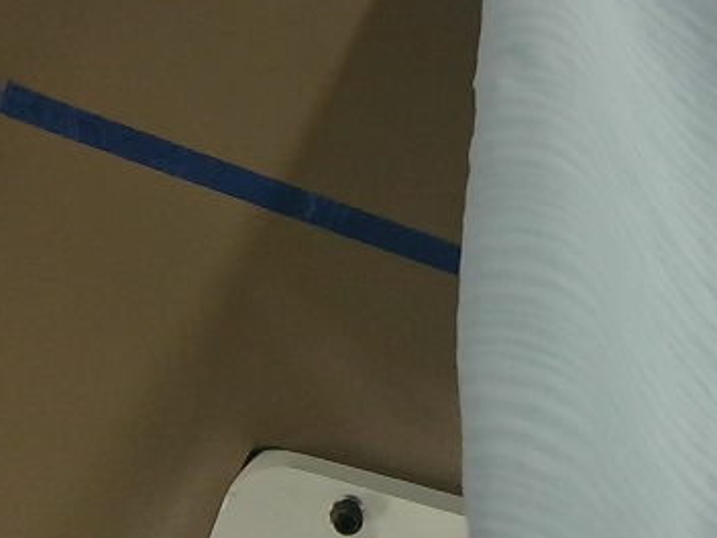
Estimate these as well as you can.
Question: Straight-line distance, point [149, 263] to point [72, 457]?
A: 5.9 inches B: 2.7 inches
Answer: B

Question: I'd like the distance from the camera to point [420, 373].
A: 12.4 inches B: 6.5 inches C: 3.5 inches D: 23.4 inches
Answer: A

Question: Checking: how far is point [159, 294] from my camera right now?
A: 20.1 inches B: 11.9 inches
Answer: B

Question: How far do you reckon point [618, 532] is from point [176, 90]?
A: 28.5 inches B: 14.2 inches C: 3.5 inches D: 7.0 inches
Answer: D

